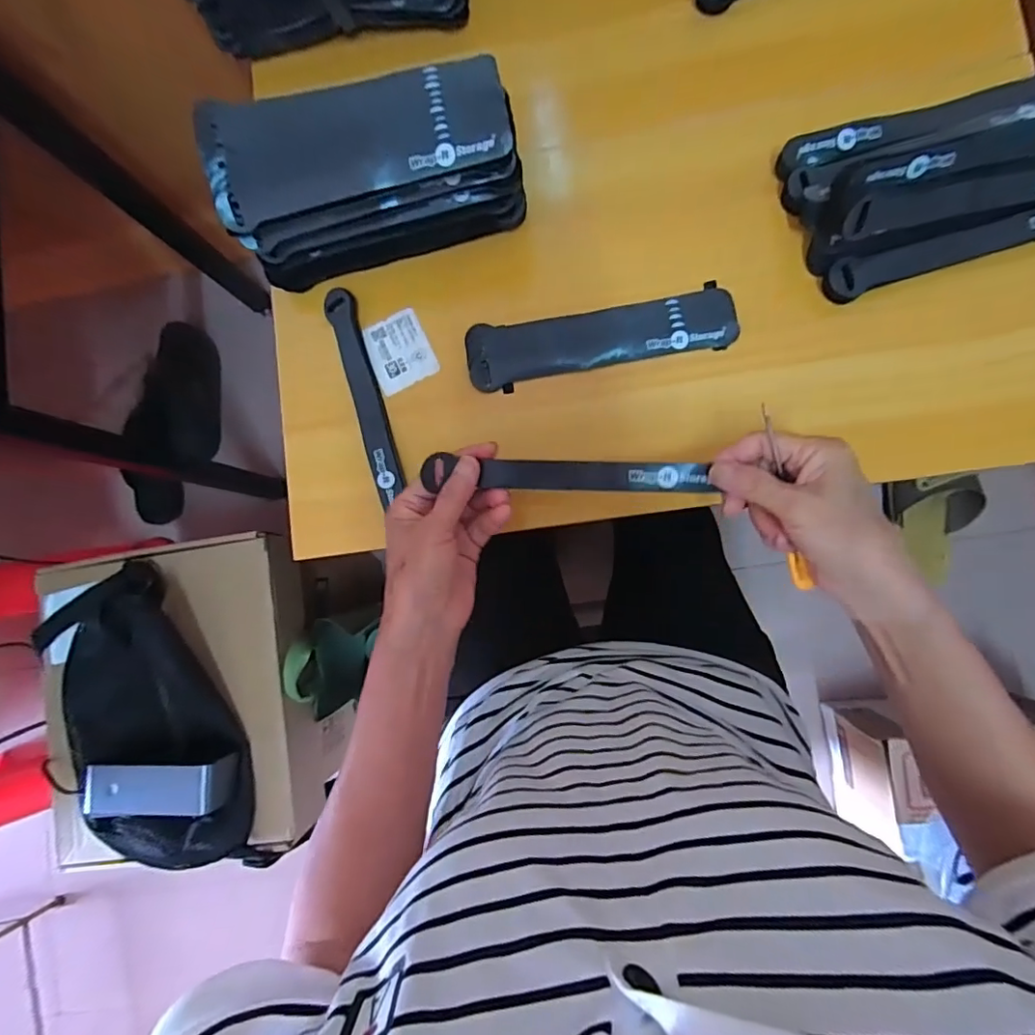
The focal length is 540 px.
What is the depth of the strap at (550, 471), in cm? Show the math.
Edge pixels: (420, 473), (708, 473)
Actual size ~ 18.8 cm
Size in pixels = 708 - 420 = 288 px
Distance = focal length * actual size / size in pixels = 540 * 18.8 / 288 = 35.2 cm
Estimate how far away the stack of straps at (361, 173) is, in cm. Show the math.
Edge pixels: (212, 202), (518, 152)
Actual size ~ 22.5 cm
Size in pixels = sqrt((518 - 212)**2 + (202 - 152)**2) = 310 px
Distance = focal length * actual size / size in pixels = 540 * 22.5 / 310 = 39.2 cm
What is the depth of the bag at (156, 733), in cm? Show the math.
Edge pixels: (72, 598), (212, 864)
Actual size ~ 29.8 cm
Size in pixels = sqrt((212 - 72)**2 + (864 - 598)**2) = 301 px
Distance = focal length * actual size / size in pixels = 540 * 29.8 / 301 = 53.5 cm
